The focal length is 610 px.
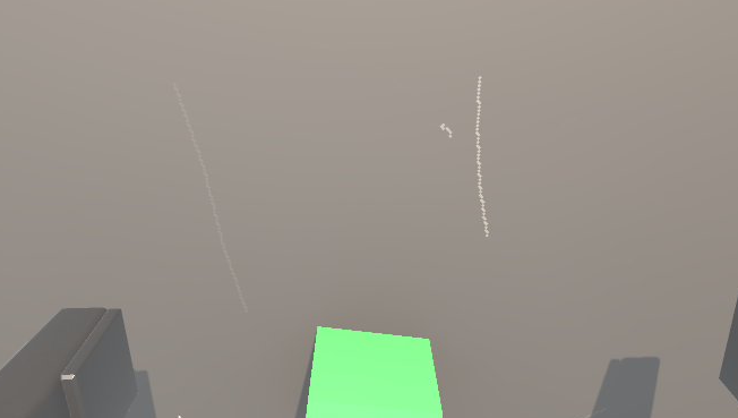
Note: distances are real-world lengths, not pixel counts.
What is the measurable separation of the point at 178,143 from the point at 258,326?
47mm

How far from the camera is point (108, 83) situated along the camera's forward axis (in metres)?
0.124

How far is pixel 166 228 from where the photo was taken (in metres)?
0.136

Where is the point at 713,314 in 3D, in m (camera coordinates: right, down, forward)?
(0.081, 0.025, 0.145)

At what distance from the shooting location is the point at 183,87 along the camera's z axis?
125 millimetres

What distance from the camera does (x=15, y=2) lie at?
118 mm

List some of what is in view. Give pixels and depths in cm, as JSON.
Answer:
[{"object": "cube", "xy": [370, 407], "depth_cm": 12.1}]

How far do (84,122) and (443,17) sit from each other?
0.077 metres

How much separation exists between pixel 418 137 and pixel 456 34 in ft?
0.073

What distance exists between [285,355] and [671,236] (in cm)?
9.3

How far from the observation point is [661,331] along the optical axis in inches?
5.76

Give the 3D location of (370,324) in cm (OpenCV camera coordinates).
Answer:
(0.0, 2.7, 14.5)

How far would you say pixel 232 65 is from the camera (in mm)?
123

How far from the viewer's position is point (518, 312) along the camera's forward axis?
144 mm

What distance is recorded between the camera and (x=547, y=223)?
0.136 metres
